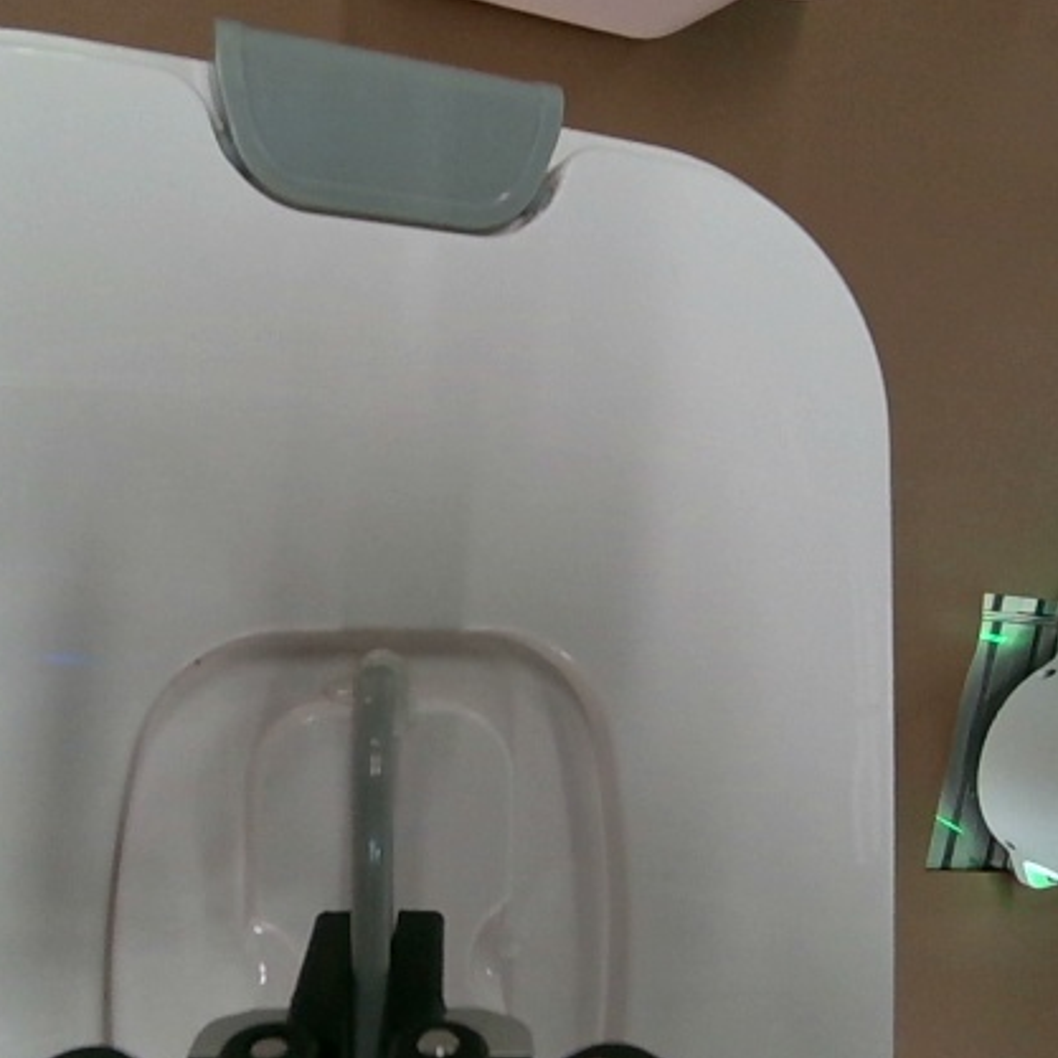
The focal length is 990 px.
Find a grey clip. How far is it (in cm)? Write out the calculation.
Location: (341, 130)
Opposite edges: (221, 106), (547, 171)
Apparent span = √((547 − 221)² + (171 − 106)²) = 332 px
Actual span ≈ 6.4 cm
Depth = focal length × actual span ÷ apparent span = 990 × 6.4 ÷ 332 = 19.1 cm
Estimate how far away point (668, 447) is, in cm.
21.0
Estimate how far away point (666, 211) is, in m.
0.202
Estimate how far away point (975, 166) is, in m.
0.585
